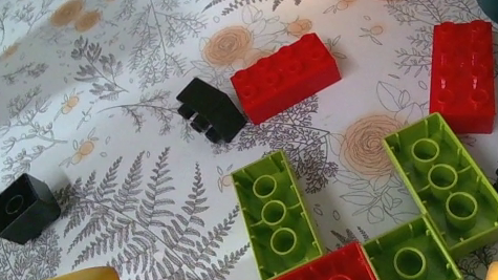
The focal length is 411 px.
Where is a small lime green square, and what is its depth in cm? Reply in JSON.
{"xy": [412, 263], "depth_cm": 18.1}
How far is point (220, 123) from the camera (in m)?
0.250
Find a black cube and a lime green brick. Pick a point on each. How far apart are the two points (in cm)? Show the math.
Black cube: at (25, 207), depth: about 25.9 cm
Lime green brick: at (276, 214), depth: about 21.2 cm
Offset across the image: about 16.3 cm
Depth offset = 25.9 - 21.2 = 4.7 cm
Straight-line distance = sqrt(offset across the image^2 + depth offset^2) = sqrt(16.3^2 + 4.7^2) = 17.0 cm
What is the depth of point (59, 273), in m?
0.248
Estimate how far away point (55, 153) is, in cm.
30.7
